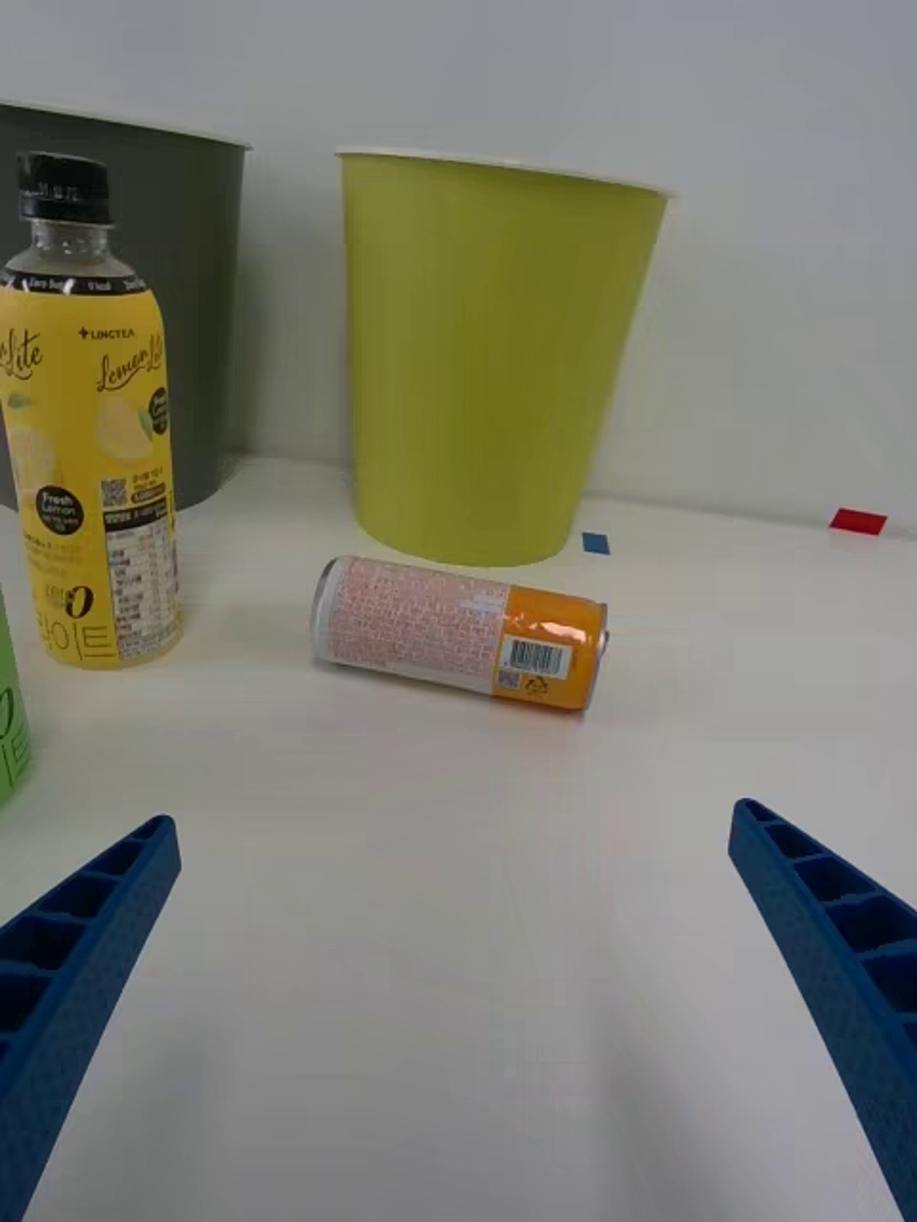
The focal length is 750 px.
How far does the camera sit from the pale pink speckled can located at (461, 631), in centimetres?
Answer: about 34 cm
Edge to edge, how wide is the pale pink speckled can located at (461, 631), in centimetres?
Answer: about 5 cm
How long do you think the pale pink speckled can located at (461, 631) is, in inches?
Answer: about 5 in
